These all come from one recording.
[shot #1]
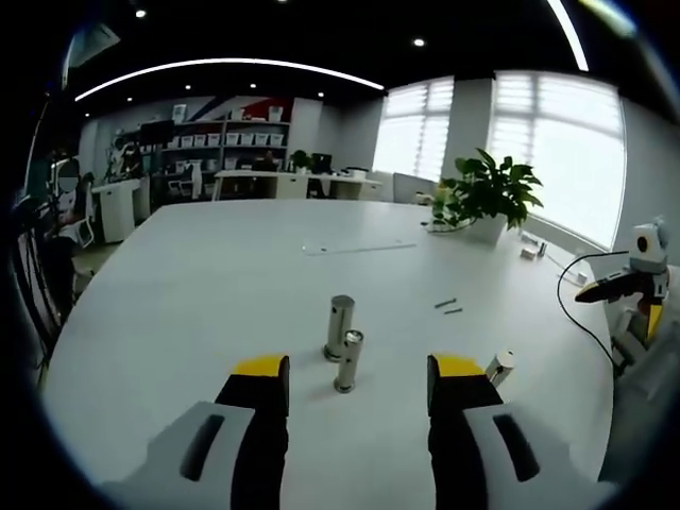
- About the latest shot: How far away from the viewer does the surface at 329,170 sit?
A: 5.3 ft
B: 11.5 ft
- B
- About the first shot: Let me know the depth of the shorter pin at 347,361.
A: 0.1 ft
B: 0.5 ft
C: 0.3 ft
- B
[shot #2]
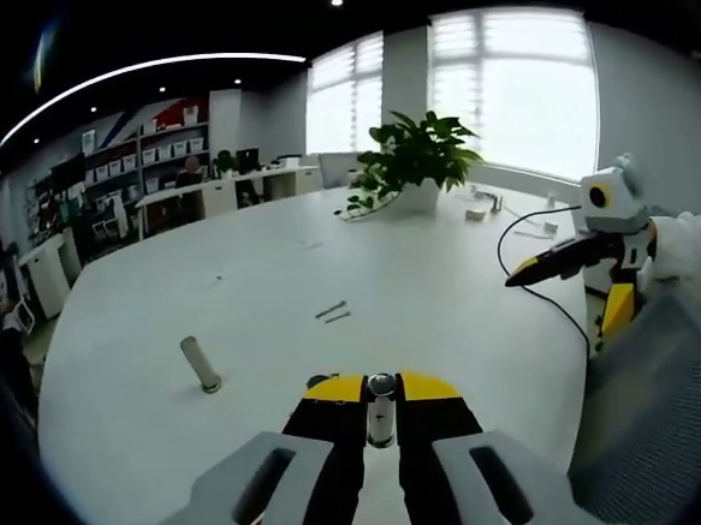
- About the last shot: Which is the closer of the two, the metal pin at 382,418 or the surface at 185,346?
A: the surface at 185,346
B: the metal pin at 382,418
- B
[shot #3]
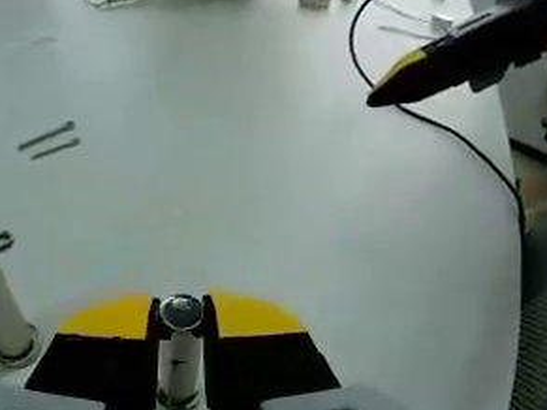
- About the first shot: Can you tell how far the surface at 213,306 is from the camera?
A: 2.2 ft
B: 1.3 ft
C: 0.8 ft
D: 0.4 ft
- C
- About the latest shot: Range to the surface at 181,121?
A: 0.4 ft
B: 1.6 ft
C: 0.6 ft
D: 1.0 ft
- D
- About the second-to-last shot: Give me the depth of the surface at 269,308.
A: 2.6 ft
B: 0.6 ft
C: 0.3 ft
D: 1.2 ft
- D
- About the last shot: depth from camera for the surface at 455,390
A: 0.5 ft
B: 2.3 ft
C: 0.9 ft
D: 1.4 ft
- A
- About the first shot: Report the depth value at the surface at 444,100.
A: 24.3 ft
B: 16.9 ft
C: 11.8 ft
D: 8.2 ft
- D
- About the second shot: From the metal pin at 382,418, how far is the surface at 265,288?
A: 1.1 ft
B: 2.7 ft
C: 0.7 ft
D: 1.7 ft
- A
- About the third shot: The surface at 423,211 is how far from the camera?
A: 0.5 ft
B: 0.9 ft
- B
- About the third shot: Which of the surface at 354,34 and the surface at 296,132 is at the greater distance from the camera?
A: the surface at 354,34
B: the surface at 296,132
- A
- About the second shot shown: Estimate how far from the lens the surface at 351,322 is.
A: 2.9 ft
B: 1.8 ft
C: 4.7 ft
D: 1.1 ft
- D
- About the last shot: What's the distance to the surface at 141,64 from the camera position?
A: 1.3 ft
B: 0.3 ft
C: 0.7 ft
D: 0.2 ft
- A
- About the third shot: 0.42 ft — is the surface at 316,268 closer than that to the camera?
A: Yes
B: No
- B
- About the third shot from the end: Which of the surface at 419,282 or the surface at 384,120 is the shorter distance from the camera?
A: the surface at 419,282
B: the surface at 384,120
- A
